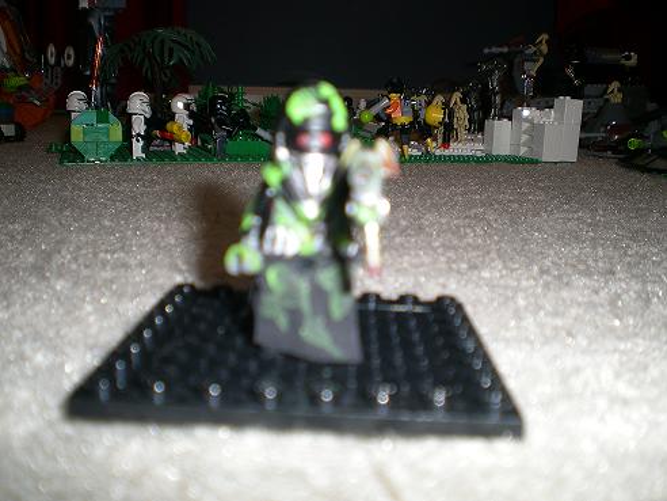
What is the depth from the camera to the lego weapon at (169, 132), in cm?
50.5
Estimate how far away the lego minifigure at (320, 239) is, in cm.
12.7
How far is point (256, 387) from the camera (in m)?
0.131
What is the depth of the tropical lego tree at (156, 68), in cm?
56.5
